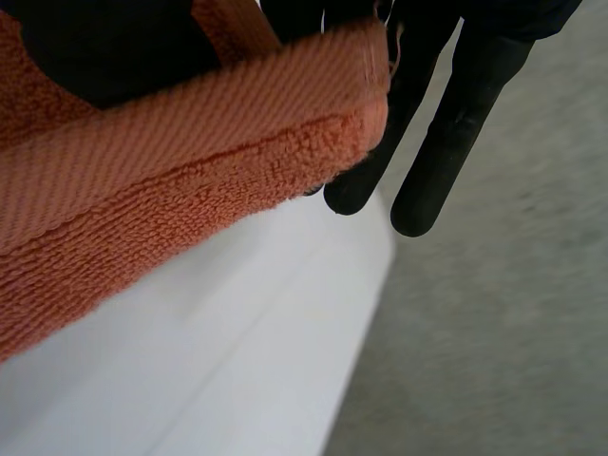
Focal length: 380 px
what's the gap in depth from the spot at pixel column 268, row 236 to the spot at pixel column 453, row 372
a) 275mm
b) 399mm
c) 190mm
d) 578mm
b

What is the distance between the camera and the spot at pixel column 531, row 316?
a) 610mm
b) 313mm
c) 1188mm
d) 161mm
a

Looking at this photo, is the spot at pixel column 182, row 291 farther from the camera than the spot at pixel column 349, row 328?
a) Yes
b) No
b

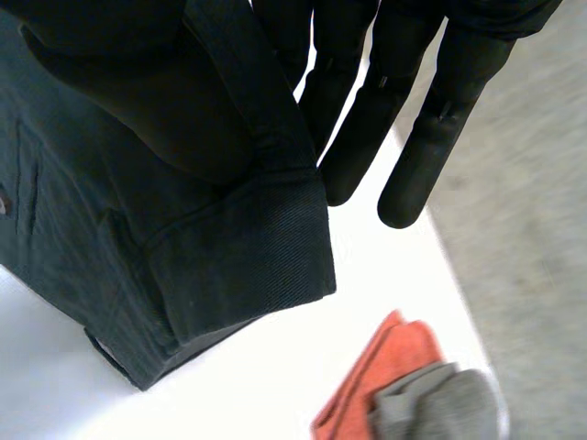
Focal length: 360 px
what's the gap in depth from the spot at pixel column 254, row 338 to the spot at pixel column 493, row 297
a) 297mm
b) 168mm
a

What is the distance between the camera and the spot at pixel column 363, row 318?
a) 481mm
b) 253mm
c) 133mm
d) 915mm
a

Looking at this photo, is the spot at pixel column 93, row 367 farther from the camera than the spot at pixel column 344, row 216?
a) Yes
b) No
b

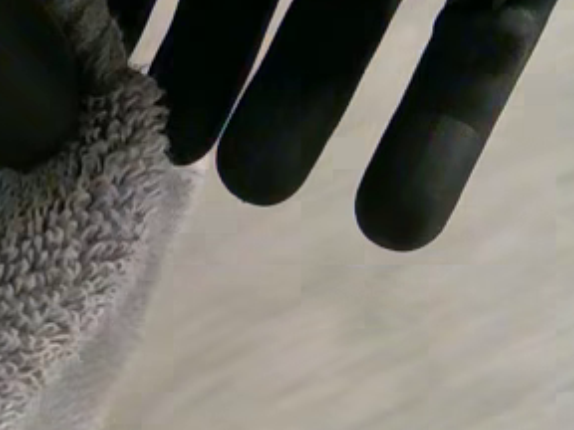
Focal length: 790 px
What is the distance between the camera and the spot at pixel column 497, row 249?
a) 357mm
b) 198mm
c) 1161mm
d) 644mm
d

